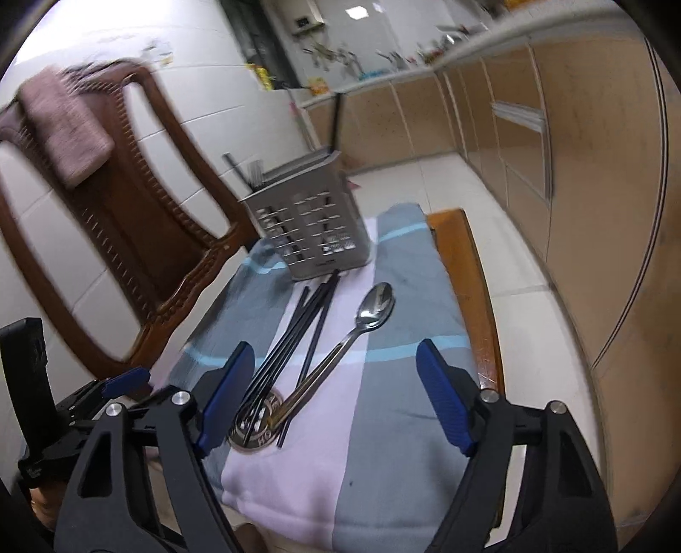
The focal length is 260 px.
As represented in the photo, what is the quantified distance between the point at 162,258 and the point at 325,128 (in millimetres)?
2112

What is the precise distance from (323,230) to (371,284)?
0.099 m

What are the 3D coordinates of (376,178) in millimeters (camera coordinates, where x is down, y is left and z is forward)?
(-790, -314, 2003)

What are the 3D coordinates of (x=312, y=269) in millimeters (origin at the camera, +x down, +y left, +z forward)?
(-10, 39, 404)

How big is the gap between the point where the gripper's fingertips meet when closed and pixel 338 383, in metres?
0.128

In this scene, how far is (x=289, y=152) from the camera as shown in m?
1.596

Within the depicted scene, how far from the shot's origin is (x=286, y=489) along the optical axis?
0.534 ft

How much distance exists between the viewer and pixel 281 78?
73.76 inches

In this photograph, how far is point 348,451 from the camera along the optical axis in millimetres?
175

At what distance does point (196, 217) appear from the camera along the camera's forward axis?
2.893 feet

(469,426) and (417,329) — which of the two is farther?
(417,329)

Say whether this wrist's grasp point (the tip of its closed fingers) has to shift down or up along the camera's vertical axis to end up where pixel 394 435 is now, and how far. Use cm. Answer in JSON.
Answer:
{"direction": "down", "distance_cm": 8.5}

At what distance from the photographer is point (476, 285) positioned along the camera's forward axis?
0.880ft

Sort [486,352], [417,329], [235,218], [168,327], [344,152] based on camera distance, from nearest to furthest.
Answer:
1. [486,352]
2. [417,329]
3. [168,327]
4. [235,218]
5. [344,152]

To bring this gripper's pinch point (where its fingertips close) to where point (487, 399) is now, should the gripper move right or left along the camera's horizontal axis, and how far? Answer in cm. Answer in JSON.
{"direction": "right", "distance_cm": 4.9}

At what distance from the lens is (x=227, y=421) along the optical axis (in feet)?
0.263

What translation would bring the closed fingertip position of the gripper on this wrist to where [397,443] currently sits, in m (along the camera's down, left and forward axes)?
(0.088, -0.044, 0.034)

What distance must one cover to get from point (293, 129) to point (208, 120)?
2.874 ft

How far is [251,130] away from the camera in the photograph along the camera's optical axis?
1.242 metres

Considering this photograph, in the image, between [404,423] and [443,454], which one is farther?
[404,423]

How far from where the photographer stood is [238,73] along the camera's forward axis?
112.7 cm

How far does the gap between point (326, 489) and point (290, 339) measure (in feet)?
0.619

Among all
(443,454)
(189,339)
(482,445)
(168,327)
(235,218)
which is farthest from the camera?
(235,218)

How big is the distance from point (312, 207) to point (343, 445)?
10.97 inches

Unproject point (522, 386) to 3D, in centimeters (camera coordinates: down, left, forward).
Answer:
(27.5, -46.0, 49.3)

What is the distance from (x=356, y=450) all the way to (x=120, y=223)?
410 millimetres

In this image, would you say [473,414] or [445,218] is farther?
[445,218]
